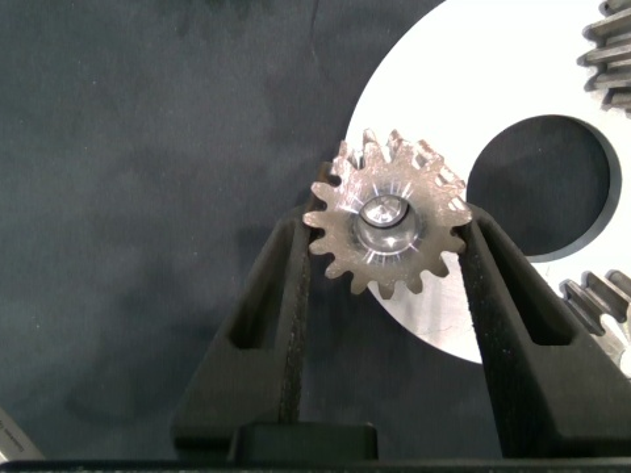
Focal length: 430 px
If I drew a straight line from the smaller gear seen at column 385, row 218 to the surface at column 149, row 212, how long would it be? roughly 10.4 cm
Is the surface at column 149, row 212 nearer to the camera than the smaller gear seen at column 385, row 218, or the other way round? the smaller gear seen at column 385, row 218
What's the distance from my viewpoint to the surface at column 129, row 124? roughly 16.1 cm
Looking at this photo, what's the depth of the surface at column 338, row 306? roughly 17.1 cm
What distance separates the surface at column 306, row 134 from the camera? roughly 15.2 cm
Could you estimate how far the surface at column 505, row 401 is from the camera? roughly 8.1 cm
